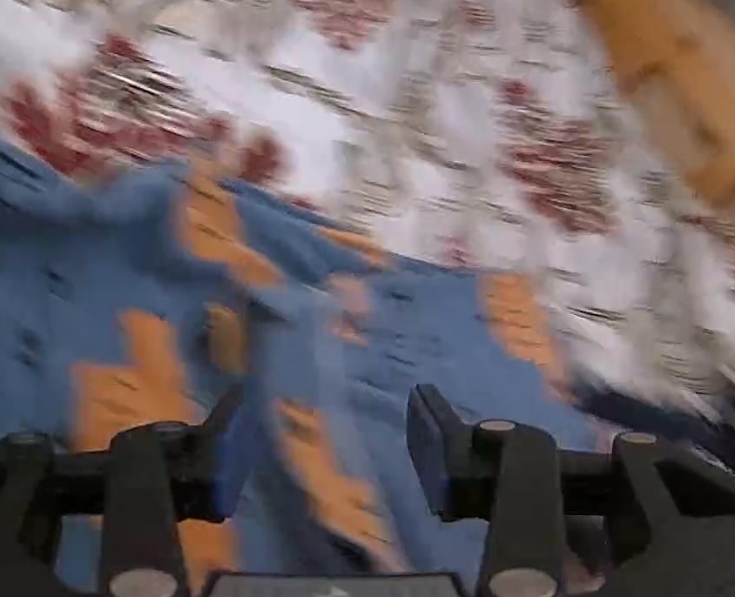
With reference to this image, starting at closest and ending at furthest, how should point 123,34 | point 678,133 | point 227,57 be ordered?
point 123,34, point 227,57, point 678,133

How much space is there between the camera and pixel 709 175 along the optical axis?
0.68 meters

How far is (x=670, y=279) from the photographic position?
534 millimetres

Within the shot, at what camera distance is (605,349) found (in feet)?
1.40

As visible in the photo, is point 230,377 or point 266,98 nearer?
point 230,377

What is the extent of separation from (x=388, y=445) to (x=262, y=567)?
0.08 m

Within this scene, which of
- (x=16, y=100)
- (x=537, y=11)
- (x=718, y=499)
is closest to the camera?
(x=718, y=499)

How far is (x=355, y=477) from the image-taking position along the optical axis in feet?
0.77

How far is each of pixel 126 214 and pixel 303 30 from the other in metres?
0.28

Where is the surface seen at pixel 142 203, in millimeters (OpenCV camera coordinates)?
(-82, -34, 224)

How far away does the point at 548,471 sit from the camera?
8.8 cm

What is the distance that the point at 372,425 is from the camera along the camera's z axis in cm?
25.7

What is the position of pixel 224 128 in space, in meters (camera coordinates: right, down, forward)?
(-0.074, -0.088, 0.324)

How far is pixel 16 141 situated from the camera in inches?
8.60

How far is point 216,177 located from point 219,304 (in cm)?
5.9

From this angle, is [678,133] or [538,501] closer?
[538,501]

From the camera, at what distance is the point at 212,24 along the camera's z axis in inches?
14.40

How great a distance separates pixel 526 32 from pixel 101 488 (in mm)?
629

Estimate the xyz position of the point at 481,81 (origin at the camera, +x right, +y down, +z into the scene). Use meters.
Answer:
(0.106, -0.198, 0.567)

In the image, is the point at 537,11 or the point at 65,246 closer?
the point at 65,246

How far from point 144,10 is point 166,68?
4.4cm

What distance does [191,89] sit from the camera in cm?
33.0

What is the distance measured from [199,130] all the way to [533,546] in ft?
0.94
